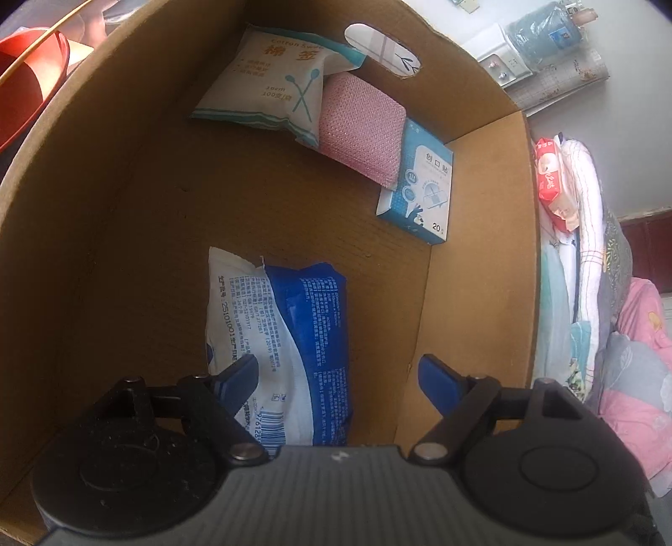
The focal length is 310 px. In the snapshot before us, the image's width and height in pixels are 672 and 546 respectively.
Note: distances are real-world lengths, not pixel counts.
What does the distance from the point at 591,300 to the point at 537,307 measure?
1.454 feet

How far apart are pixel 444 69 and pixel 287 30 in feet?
0.48

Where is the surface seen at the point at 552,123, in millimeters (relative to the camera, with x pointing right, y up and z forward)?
(1443, 1106, 1550)

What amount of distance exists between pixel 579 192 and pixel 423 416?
0.63m

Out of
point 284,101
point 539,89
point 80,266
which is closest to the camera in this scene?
point 80,266

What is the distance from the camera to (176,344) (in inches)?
6.91

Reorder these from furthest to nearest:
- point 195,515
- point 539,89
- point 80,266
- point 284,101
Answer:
point 539,89
point 284,101
point 80,266
point 195,515

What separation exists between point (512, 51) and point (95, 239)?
1787 millimetres

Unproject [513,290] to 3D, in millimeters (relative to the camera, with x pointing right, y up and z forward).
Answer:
(126, -3, 205)

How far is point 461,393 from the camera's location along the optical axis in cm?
9.9

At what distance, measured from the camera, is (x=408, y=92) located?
26.2cm

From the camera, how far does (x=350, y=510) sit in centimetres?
4.5

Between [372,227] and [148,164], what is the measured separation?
0.18 metres

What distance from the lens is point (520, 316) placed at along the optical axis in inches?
7.64

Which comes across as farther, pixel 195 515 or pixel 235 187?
pixel 235 187

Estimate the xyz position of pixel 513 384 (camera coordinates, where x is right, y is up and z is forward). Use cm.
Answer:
(11.7, -6.5, 18.1)

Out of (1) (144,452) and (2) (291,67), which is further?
(2) (291,67)

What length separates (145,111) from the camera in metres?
0.14

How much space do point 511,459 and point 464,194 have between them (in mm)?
266

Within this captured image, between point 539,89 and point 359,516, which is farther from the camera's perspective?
point 539,89

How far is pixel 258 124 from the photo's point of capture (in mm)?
190

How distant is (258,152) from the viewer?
21.5 cm

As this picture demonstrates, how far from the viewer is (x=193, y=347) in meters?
0.18
